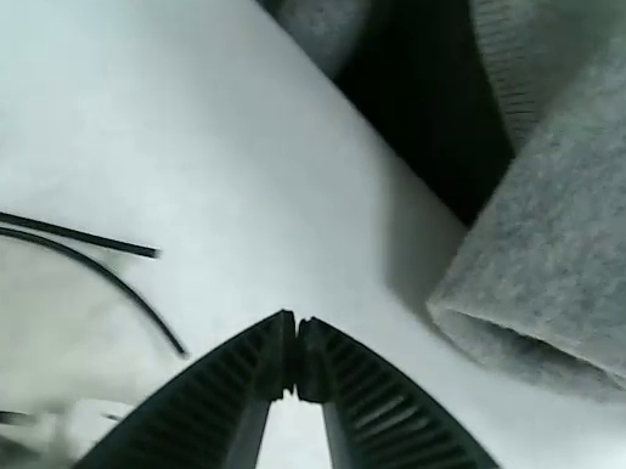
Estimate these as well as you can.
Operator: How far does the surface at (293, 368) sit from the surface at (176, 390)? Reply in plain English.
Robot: A straight line from the surface at (176, 390) to the surface at (293, 368) would be 0.029 metres long.
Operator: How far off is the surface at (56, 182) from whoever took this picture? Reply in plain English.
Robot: In camera coordinates, the surface at (56, 182) has a depth of 0.291 metres.
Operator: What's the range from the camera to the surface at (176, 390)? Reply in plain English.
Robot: The distance from the camera to the surface at (176, 390) comes out to 0.100 metres.
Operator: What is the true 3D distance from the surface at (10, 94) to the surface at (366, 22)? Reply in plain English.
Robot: The vector from the surface at (10, 94) to the surface at (366, 22) has a length of 0.259 metres.
